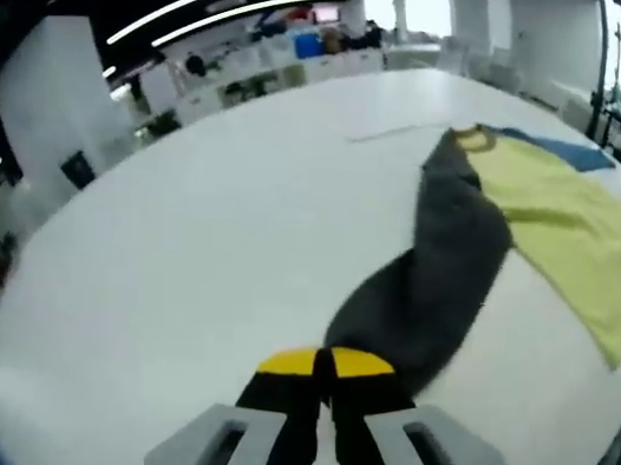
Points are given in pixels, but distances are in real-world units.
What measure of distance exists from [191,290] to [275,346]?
124 millimetres

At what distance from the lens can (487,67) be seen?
218.0cm

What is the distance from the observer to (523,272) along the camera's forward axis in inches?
7.15

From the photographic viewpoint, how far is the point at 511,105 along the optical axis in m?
0.518

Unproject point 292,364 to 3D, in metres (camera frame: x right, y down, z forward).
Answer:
(-0.008, 0.053, 0.092)

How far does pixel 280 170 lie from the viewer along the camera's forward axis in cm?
39.7

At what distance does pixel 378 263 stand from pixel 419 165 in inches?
7.54

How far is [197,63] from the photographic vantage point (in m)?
4.693

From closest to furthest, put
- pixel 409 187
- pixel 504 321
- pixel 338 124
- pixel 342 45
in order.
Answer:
pixel 504 321 → pixel 409 187 → pixel 338 124 → pixel 342 45

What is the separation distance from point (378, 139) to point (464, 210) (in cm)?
24.3

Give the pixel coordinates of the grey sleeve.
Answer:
(431, 285)

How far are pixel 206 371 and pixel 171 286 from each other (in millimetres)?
123

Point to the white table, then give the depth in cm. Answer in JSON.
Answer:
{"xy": [170, 236], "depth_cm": 33.5}

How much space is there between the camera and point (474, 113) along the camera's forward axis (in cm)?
47.1

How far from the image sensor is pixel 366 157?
1.234 feet

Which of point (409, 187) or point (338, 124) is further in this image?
point (338, 124)

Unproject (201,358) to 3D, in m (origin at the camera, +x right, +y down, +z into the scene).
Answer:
(-0.102, 0.114, 0.194)

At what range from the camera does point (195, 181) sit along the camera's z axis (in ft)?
1.462

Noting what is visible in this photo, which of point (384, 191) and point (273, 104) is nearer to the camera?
point (384, 191)
